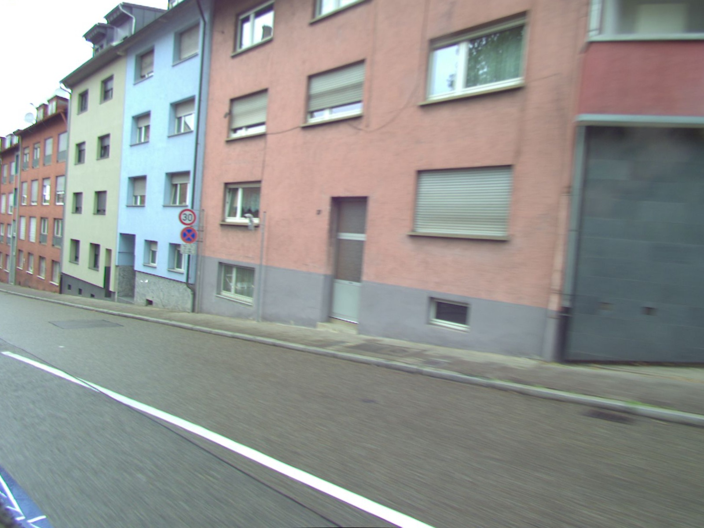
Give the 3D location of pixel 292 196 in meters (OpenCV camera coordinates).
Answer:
(-1.66, -1.85, 12.34)

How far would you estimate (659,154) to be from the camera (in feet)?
22.4

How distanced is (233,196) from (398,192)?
7.42 meters

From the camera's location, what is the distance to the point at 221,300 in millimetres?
14679

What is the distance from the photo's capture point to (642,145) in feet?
22.8

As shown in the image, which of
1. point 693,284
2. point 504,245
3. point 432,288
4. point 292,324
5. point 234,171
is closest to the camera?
point 693,284

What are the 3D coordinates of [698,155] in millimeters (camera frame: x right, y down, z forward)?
(5285, -1616, 6734)

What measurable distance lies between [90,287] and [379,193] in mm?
20098

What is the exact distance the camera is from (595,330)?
23.5 feet

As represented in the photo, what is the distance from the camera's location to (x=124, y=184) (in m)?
20.6

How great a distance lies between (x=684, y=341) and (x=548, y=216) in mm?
2739

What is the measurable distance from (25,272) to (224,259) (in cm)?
2944

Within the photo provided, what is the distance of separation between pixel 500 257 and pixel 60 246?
28048 millimetres

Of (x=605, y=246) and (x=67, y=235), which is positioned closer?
(x=605, y=246)

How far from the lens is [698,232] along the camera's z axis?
6.75 meters

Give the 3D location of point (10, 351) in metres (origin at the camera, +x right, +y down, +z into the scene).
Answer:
(-6.28, 1.56, 8.05)

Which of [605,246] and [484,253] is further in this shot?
[484,253]

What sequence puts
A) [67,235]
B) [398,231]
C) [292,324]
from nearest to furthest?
[398,231], [292,324], [67,235]

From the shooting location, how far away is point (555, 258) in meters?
7.59

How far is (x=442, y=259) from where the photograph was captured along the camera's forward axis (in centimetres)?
905

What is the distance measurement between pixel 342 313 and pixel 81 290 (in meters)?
20.8

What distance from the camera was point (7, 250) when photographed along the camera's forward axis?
39.5 metres
